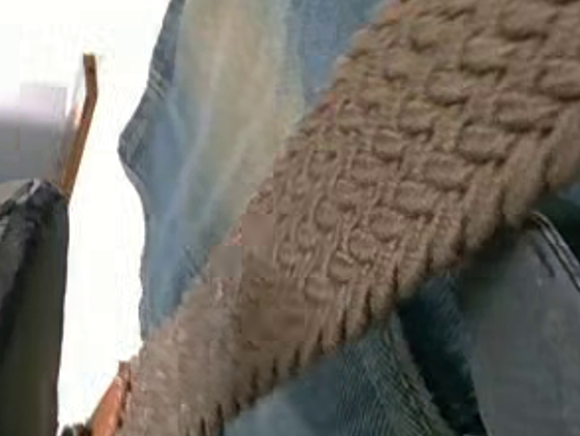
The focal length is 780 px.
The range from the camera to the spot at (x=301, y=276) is 3.5 inches.
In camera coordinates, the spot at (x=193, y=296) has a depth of 4.7 inches.
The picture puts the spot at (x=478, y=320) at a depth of 3.6 inches.
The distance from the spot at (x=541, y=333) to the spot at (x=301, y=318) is 1.0 inches.
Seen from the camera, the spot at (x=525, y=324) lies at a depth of 3.1 inches.
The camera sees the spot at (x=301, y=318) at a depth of 3.4 inches.
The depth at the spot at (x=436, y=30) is 3.0 inches.
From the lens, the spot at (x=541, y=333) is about 3.0 inches away.
